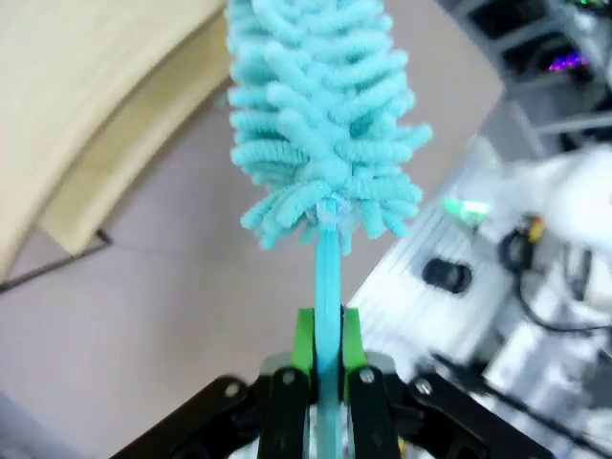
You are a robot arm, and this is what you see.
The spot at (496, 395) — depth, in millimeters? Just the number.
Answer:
512
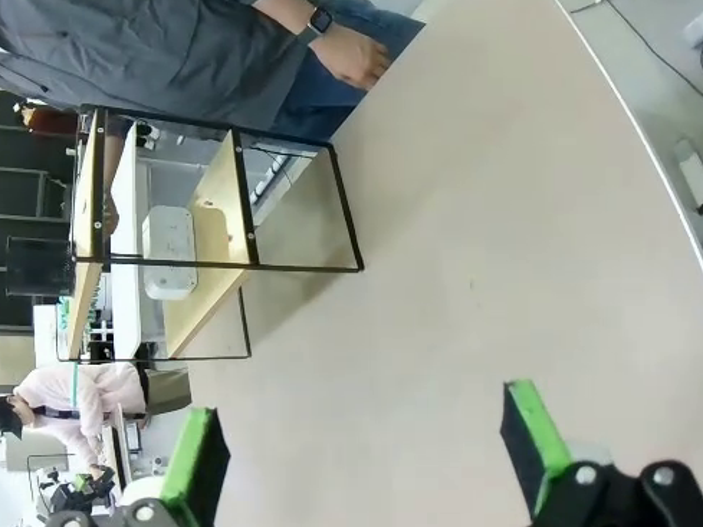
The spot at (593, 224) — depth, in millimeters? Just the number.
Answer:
402
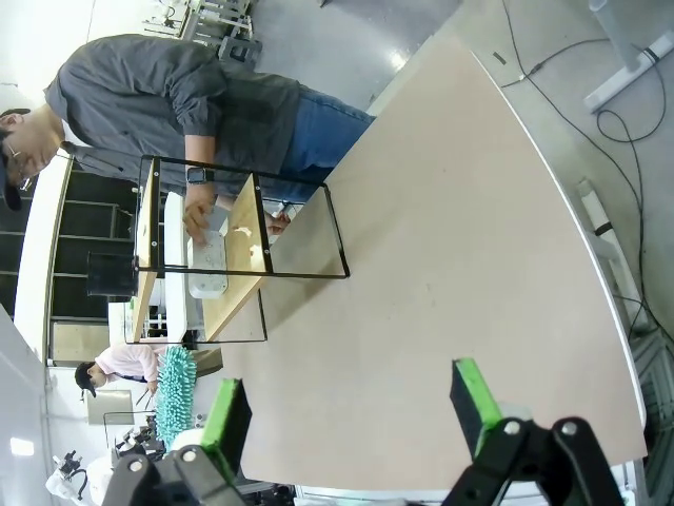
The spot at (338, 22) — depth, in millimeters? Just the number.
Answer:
2322
